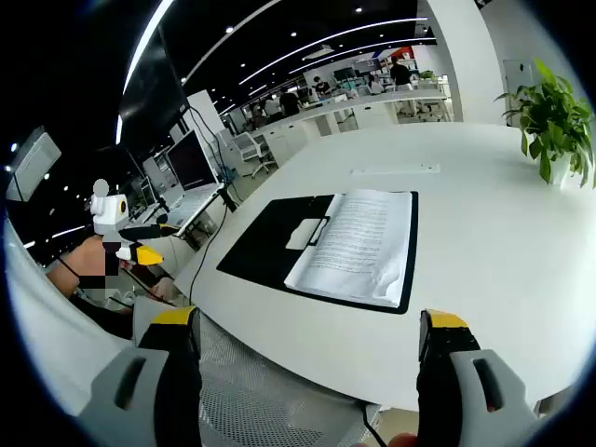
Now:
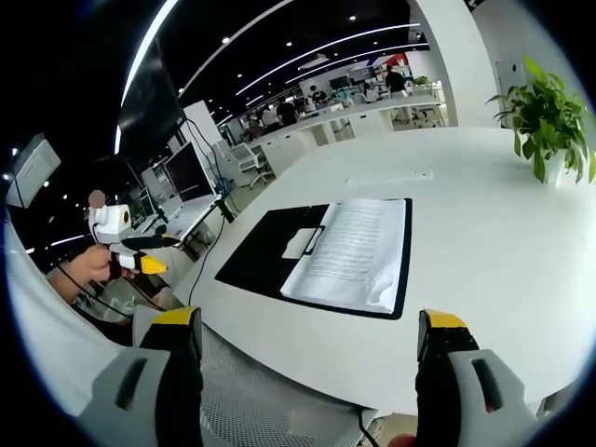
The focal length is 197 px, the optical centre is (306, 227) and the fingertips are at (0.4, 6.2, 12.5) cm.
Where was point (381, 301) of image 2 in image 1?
[387, 294]
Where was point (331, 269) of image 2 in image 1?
[336, 261]
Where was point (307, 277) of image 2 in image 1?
[312, 268]
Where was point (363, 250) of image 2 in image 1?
[369, 243]
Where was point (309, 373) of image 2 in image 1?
[312, 366]
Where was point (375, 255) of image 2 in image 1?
[381, 248]
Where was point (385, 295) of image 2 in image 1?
[391, 289]
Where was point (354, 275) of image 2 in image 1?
[360, 267]
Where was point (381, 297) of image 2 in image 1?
[387, 291]
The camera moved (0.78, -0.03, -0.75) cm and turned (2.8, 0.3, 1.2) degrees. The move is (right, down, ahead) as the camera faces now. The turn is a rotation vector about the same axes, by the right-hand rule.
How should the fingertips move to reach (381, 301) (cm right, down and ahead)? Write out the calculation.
Match in image 1: (387, 294)
Lens distortion: small
Without the rotation = (387, 294) rotated by (-2.8, -0.3, -1.2) degrees = (389, 303)
Shift in x = 389 - 381 = 8 px, too small to triangulate
Depth ≈ 26.8 cm
Right of the camera ≈ 11.4 cm
Down from the camera ≈ 11.1 cm
From the fingertips = (right, down, depth) - fingertips = (11.4, 11.1, 26.8) - (0.4, 6.2, 12.5) = (11.0, 4.9, 14.3) cm
Would the fingertips close on that exact spot? no
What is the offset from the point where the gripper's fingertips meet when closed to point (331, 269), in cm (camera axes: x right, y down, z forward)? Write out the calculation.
Match in image 1: (336, 261)
Lens distortion: small
Without the rotation = (336, 261) rotated by (-2.8, -0.3, -1.2) degrees = (336, 270)
Shift in x = 336 - 331 = 5 px, too small to triangulate
Depth ≈ 36.7 cm
Right of the camera ≈ 4.7 cm
Down from the camera ≈ 8.0 cm
From the fingertips = (right, down, depth) - fingertips = (4.7, 8.0, 36.7) - (0.4, 6.2, 12.5) = (4.3, 1.8, 24.2) cm
Would the fingertips close on that exact spot? no
